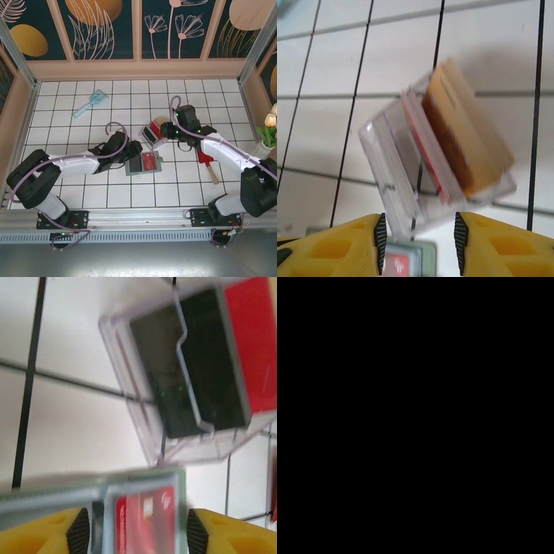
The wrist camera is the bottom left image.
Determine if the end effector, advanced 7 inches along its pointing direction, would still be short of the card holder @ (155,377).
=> no
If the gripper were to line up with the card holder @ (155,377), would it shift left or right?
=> right
